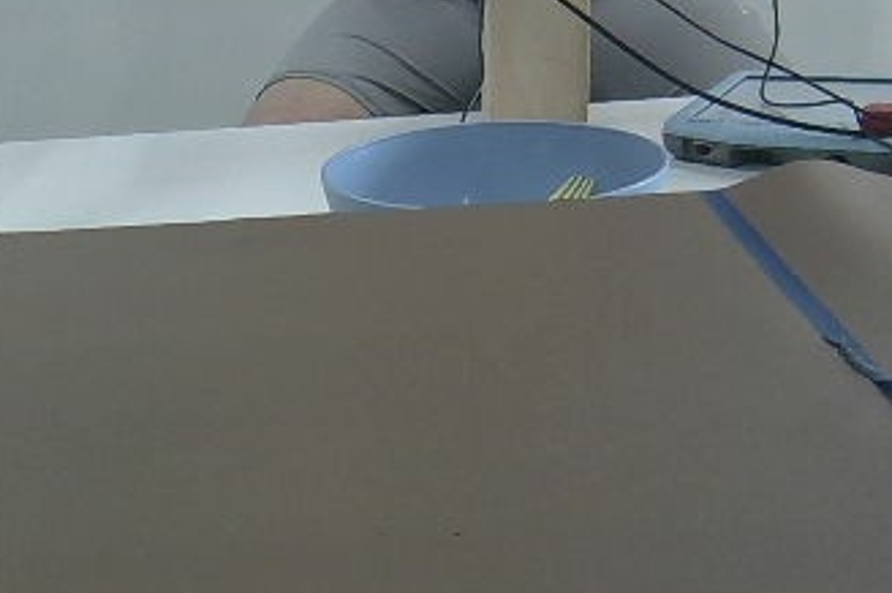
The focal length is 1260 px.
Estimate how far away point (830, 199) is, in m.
0.59
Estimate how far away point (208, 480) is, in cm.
39.7
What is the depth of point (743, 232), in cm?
56.5
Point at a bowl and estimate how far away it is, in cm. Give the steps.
Position in the image: (460, 164)
Endpoints: (321, 171), (663, 153)
Apparent size = √((663 - 321)² + (171 - 153)²) = 342 px
Real size ≈ 19.7 cm
Distance from the camera = focal length · real size / apparent size = 1260 · 19.7 / 342 = 72.6 cm
